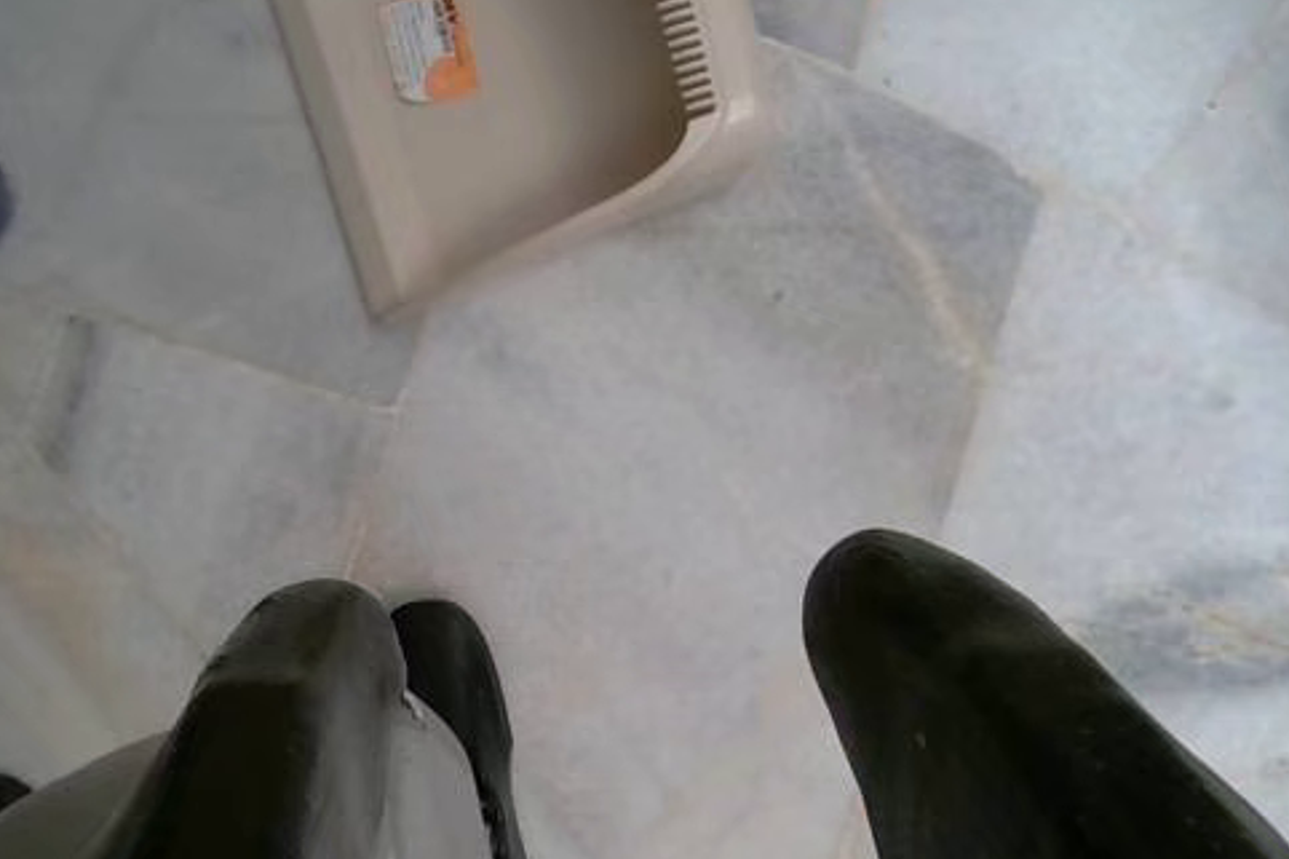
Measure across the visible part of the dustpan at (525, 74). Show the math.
Actual size ≈ 24.3 cm
Opposite edges: (319, 139), (747, 5)
Size in pixels = √((747 - 319)² + (139 - 5)²) = 448 px
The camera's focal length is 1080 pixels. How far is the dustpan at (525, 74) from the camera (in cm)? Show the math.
Depth = focal length × actual size / size in pixels = 1080 × 24.3 / 448 = 58.6 cm
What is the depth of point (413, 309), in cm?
61.9
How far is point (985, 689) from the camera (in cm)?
7.2
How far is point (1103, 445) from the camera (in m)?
0.619
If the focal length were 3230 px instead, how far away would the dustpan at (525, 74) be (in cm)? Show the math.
Depth = focal length × actual size / size in pixels = 3230 × 24.3 / 448 = 175.2 cm
